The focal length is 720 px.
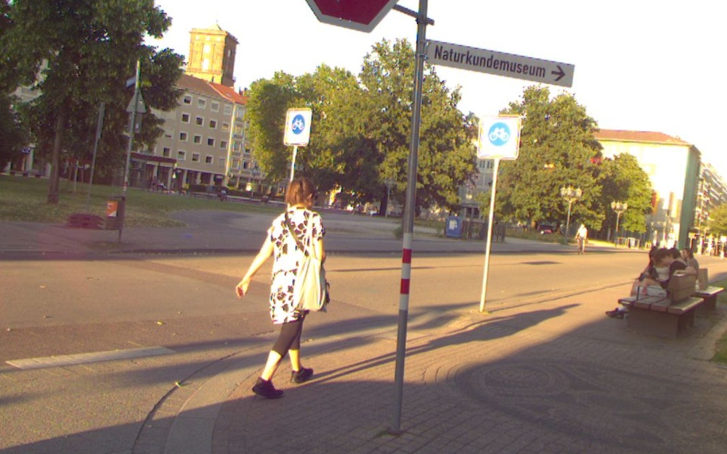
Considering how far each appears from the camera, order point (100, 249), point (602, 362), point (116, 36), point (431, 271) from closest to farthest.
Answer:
point (602, 362) < point (100, 249) < point (431, 271) < point (116, 36)

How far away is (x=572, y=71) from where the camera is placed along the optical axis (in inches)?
185

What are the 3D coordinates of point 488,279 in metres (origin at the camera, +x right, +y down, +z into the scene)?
(3.13, 1.27, 17.87)

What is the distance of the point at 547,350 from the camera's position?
8300mm

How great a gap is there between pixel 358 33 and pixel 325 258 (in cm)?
206

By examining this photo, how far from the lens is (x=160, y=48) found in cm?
2016

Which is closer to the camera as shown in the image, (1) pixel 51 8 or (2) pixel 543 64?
(2) pixel 543 64

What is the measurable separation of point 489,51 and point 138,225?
17.5m

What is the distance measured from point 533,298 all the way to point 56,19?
1633cm

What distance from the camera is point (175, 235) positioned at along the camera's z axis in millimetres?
19700

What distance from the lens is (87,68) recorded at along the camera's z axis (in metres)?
21.5

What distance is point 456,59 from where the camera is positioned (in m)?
4.64

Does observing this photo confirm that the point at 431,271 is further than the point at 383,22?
Yes

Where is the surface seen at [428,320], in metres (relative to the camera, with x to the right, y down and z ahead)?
(0.95, 1.32, 10.52)

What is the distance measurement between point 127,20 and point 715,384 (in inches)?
668

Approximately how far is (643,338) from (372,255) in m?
12.8

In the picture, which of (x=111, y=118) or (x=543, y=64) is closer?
(x=543, y=64)

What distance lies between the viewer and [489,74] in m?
4.66

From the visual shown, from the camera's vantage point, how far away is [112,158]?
71.6ft

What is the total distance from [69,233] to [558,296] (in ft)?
35.8

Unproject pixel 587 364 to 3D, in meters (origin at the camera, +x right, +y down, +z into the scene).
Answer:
(2.43, 1.43, 7.74)

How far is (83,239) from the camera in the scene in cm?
1565

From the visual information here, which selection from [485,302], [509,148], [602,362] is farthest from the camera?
[485,302]
